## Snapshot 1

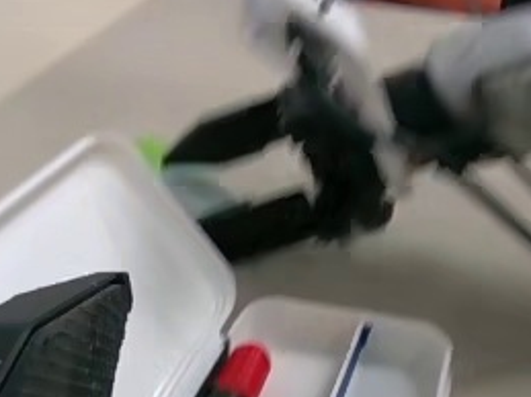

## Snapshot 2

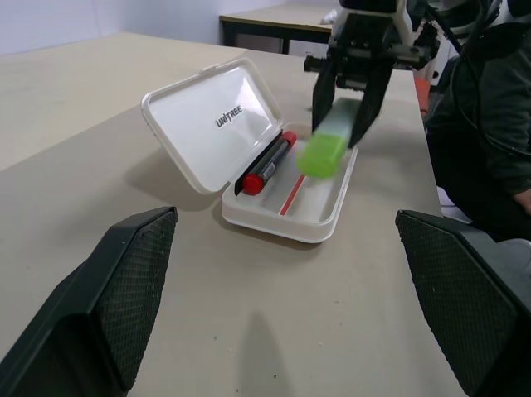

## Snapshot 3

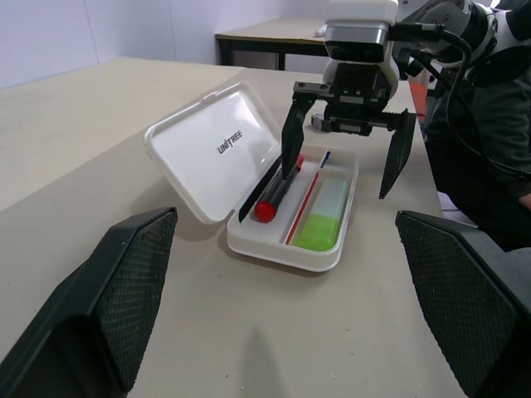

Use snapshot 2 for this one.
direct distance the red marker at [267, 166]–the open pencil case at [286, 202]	1.5 inches
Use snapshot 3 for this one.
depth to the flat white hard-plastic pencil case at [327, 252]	8.9 inches
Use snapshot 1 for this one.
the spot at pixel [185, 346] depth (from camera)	11.9 inches
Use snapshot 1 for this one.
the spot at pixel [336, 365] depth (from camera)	12.5 inches
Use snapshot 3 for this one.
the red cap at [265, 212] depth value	11.0 inches
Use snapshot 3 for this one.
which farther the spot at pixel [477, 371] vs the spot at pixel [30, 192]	the spot at pixel [30, 192]
